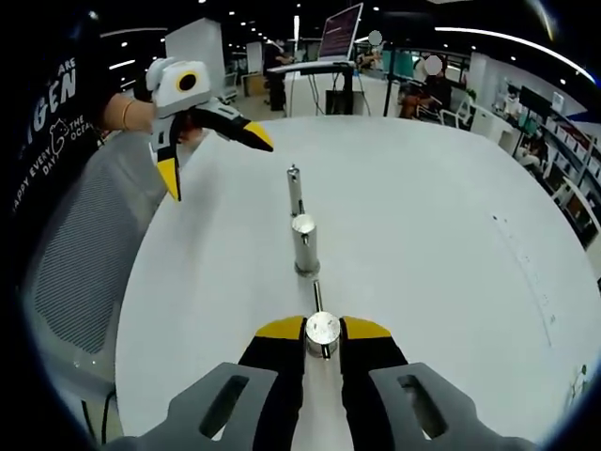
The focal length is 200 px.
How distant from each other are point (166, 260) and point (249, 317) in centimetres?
14.0

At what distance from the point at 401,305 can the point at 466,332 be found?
8.4 centimetres

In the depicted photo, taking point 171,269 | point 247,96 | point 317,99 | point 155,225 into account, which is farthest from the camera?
point 247,96

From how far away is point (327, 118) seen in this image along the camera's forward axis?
51.7cm

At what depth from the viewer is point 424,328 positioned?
0.148m

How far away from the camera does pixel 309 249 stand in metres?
0.162

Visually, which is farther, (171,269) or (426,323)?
(171,269)

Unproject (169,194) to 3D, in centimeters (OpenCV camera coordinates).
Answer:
(-26.5, -6.4, 29.6)

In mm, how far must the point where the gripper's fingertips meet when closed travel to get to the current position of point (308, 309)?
46

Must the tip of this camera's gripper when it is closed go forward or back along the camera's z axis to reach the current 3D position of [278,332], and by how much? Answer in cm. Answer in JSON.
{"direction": "back", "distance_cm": 3.6}

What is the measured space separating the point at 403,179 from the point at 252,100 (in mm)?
4925

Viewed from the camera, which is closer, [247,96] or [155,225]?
[155,225]

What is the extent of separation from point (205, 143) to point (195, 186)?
0.226 metres

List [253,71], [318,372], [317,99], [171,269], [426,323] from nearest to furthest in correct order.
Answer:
[318,372], [426,323], [171,269], [317,99], [253,71]

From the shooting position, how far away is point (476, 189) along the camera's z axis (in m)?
0.299

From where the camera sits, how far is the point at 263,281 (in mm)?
189

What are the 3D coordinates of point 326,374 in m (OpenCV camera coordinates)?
(0.011, 0.117, 0.129)

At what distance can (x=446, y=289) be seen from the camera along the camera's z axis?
0.172 metres

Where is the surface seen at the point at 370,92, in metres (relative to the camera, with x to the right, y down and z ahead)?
(0.571, -1.360, 1.582)

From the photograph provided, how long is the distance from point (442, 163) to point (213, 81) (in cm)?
403.7

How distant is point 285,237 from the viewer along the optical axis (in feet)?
0.740

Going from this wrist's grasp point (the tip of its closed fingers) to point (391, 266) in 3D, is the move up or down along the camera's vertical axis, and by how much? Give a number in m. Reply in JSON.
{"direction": "up", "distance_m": 0.023}

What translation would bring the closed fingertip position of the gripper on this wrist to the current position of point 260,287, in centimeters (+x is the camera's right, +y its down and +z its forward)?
(-5.5, -0.6, 5.9)

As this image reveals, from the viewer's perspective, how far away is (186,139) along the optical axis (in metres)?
0.227

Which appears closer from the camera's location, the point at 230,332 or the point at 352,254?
the point at 230,332

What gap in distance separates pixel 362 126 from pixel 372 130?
0.110 feet

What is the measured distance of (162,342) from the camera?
0.135 meters
